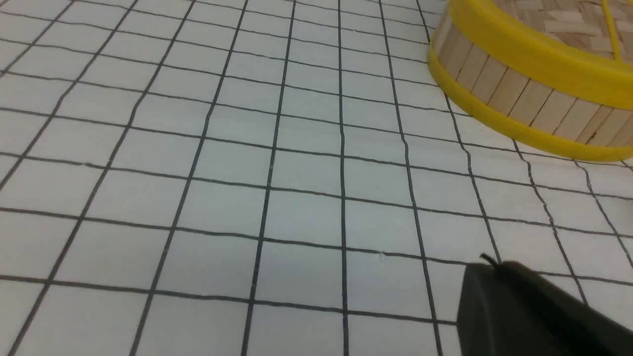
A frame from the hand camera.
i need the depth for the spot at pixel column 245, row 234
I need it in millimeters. The depth is 247 mm.
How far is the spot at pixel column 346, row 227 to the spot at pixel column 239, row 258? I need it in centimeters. Best guess: 6.6 cm.
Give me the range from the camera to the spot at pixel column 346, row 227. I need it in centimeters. Approximately 26.4 cm.
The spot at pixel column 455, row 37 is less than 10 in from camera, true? No.
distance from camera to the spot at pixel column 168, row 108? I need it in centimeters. It's about 30.9 cm away.
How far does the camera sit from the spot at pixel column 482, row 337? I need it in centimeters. I'd estimate 9.3 cm.
